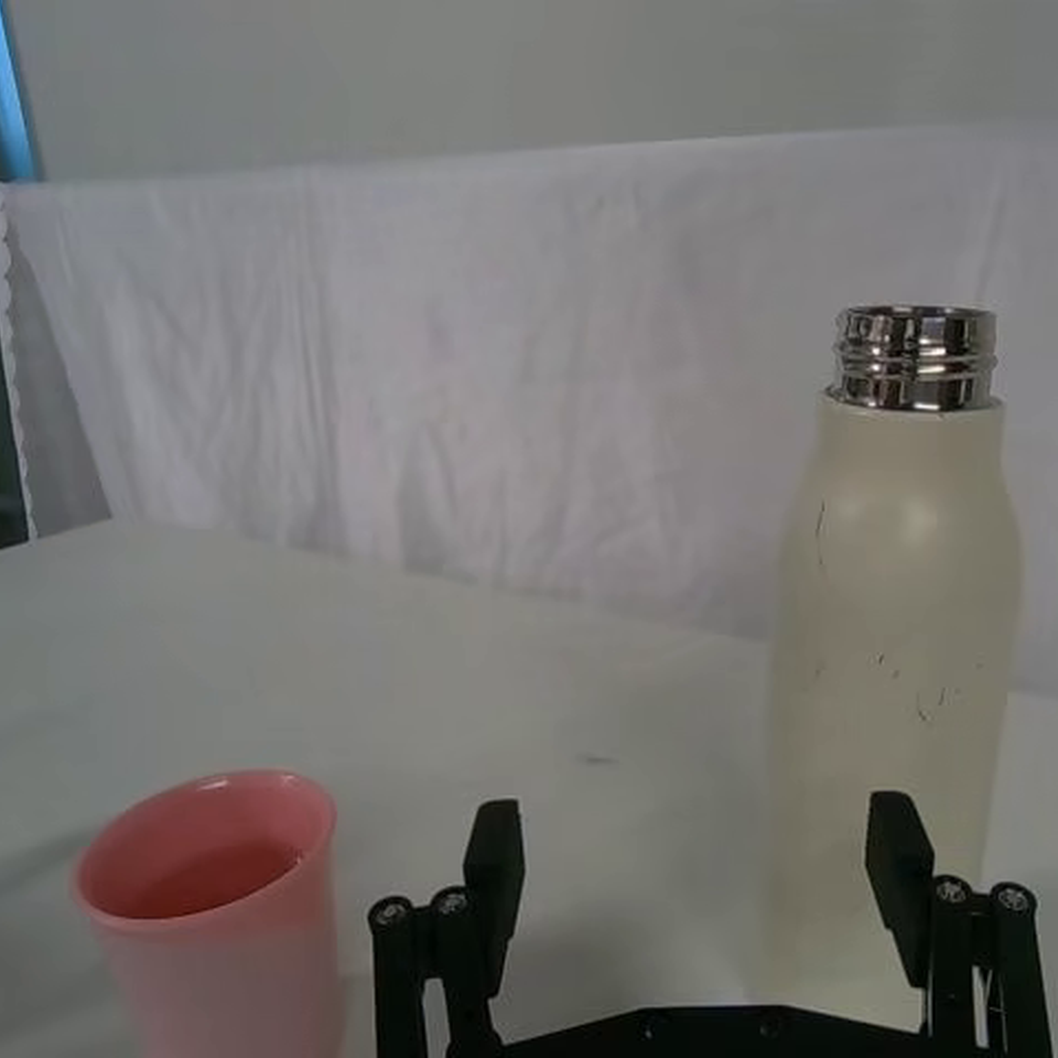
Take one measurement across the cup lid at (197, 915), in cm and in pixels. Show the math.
True size ≈ 6.2 cm
Edges: (92, 918), (334, 912)
Apparent size = √((334 - 92)² + (918 - 912)²) = 242 px
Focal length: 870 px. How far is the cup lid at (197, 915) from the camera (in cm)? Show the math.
Depth = focal length · true size / apparent size = 870 · 6.2 / 242 = 22.3 cm
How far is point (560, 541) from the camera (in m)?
0.689
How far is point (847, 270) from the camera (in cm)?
52.7
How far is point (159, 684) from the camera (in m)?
0.517
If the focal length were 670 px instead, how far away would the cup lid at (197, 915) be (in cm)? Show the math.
Depth = focal length · true size / apparent size = 670 · 6.2 / 242 = 17.2 cm
